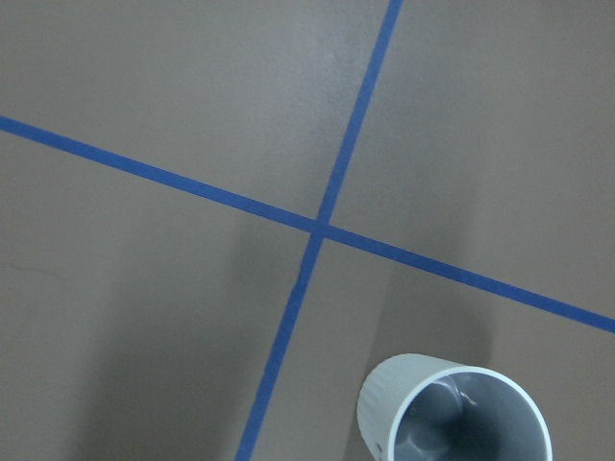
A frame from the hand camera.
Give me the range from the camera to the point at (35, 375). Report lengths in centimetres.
Depth: 29.1 cm.
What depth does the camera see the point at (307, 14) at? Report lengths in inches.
14.0 in or so.
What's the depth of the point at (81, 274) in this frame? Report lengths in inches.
The point at (81, 274) sits about 12.0 in away.
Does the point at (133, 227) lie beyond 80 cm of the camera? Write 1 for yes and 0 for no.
0
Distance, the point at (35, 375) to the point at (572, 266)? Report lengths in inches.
15.3 in
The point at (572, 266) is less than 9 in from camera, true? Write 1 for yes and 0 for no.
0
